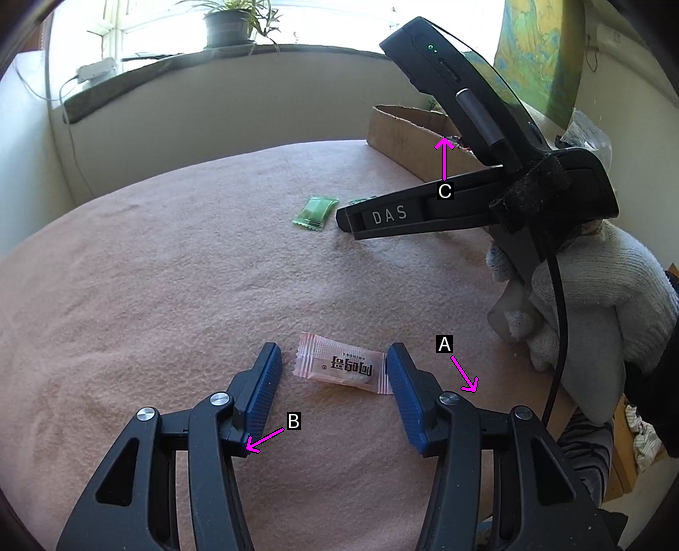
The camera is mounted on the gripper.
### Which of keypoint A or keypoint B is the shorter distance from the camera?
Keypoint B is the nearer one.

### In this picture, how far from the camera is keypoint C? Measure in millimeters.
212 millimetres, roughly.

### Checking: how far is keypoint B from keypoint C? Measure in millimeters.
Straight line: 276 millimetres.

